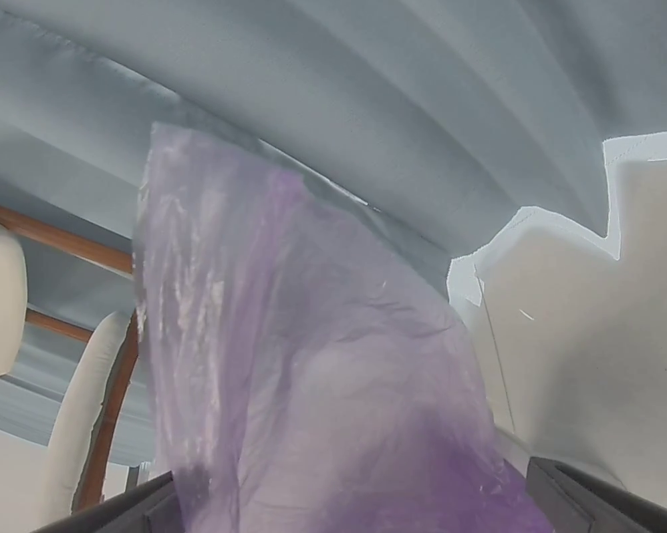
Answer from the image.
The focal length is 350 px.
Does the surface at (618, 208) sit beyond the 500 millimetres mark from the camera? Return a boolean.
false
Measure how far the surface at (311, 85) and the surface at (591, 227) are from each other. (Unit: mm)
distance from the surface at (311, 85) to the surface at (591, 227) is roughly 316 millimetres
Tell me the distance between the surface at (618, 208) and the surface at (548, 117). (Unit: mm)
The real-world distance between the surface at (618, 208) and the surface at (548, 117) is approximately 199 millimetres.
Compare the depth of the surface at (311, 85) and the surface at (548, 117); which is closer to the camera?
Of the surface at (311, 85) and the surface at (548, 117), the shallower in depth is the surface at (548, 117).
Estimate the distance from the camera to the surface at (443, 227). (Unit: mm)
From the viewpoint of this photo, the surface at (443, 227) is 419 millimetres away.
